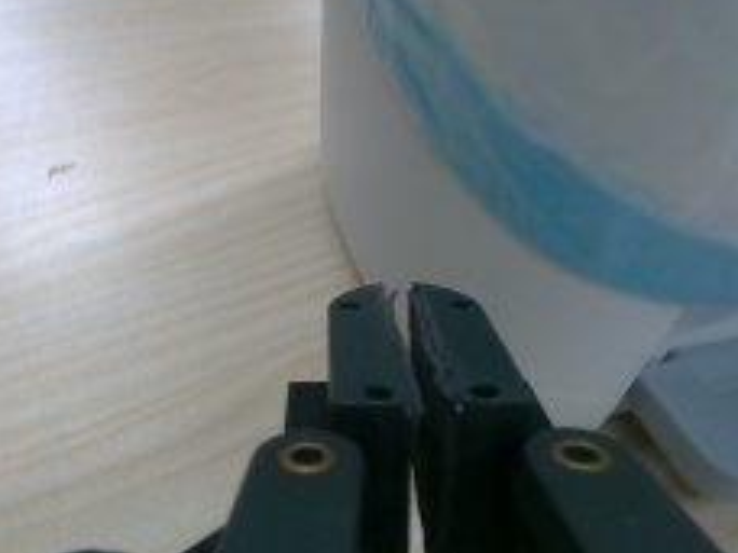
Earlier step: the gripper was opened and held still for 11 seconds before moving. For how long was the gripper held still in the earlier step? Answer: 11 seconds
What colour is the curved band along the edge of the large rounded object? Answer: The curved band is light blue.
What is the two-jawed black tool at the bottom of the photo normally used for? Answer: It is normally used for gripping and picking up objects.
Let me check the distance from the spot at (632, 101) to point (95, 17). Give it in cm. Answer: 32
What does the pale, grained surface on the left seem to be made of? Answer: Wood or a wood-look laminate
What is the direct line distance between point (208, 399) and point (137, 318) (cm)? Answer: 4
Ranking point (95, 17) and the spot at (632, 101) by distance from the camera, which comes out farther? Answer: point (95, 17)
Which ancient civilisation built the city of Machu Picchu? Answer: The Inca
